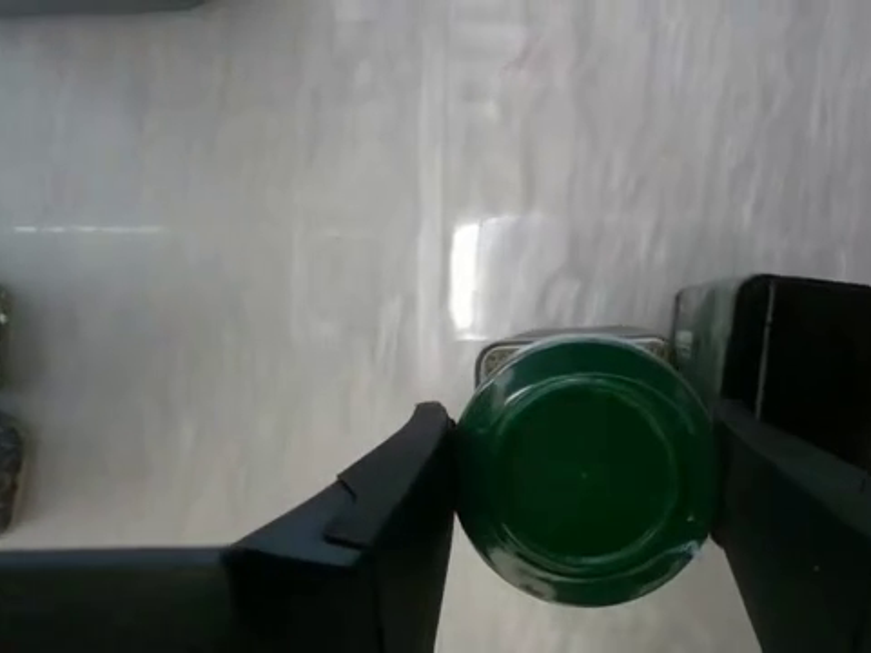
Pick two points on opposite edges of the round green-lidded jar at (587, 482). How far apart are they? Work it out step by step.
Real span: about 4.5 cm
Edges: (587, 332), (587, 606)
Span in pixels = 606 - 332 = 274 px
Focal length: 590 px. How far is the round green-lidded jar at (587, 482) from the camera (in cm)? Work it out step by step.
Distance = focal length * real span / span in pixels = 590 * 4.5 / 274 = 9.7 cm
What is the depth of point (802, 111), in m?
0.193
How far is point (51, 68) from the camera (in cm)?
21.6
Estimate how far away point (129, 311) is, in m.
0.216
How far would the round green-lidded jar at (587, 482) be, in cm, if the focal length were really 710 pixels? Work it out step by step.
Distance = focal length * real span / span in pixels = 710 * 4.5 / 274 = 11.7 cm
